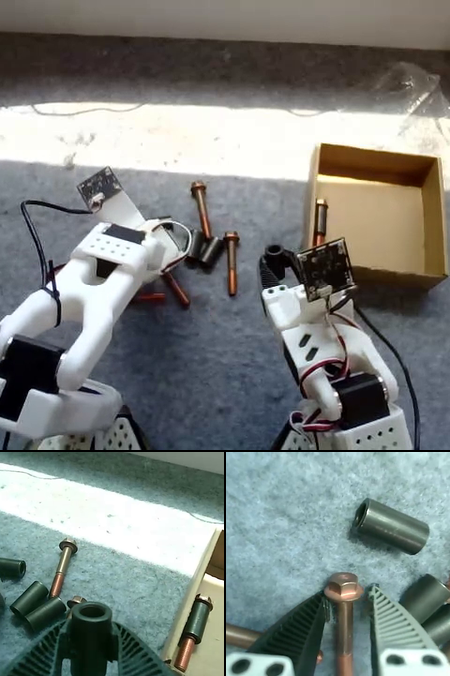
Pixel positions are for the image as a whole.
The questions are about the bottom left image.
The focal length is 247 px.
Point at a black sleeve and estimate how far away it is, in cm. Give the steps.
Position in the image: (90, 654)
Endpoints: (68, 642), (111, 642)
Apparent size = 111 - 68 = 43 px
Physical size ≈ 2.0 cm
Depth = focal length · physical size / apparent size = 247 · 2.0 / 43 = 11.5 cm
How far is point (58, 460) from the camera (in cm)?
40.7
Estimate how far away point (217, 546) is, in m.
0.258
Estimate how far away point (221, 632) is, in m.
0.229
